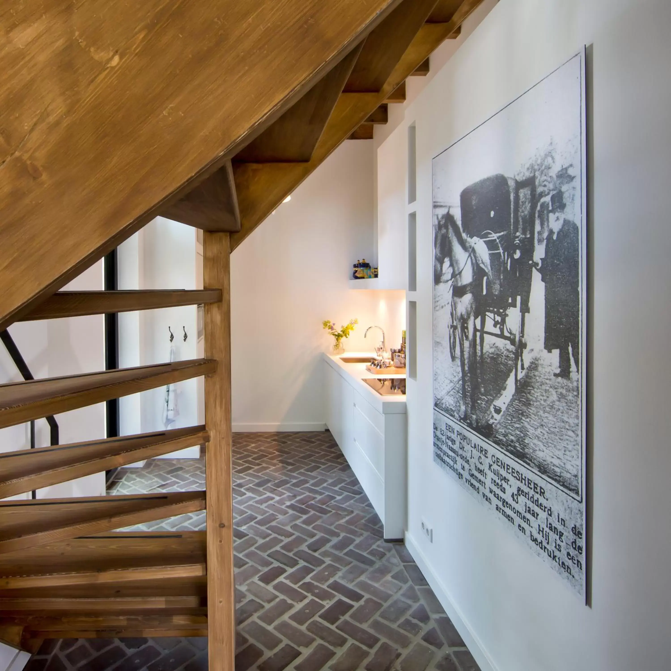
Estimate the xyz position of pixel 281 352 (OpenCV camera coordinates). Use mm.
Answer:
(-668, 210, 6316)

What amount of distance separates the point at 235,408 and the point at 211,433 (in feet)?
15.0

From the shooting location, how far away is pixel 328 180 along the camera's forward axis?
622 cm

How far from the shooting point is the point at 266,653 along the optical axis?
7.54ft

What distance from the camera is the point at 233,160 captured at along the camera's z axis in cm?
181

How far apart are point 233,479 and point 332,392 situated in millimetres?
1620

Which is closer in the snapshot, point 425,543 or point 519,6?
point 519,6

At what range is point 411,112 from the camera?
10.2 feet

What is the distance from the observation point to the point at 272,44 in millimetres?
611

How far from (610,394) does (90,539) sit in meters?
1.90

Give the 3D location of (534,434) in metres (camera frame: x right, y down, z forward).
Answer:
(0.67, 0.33, 1.71)

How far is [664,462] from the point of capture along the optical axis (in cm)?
120

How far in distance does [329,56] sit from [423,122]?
248cm

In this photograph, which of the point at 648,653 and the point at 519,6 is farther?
the point at 519,6

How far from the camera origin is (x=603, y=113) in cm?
139

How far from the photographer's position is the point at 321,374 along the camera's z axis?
636 centimetres

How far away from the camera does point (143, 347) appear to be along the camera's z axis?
5.03m

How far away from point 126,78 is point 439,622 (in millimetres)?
2678

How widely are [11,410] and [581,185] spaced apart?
4.89 feet

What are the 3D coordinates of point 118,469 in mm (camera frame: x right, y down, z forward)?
(-2120, 1305, 4969)

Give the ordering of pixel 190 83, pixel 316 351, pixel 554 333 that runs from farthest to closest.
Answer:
pixel 316 351 → pixel 554 333 → pixel 190 83

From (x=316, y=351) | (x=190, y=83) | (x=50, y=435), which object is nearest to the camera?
(x=190, y=83)

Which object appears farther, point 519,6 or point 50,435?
point 50,435
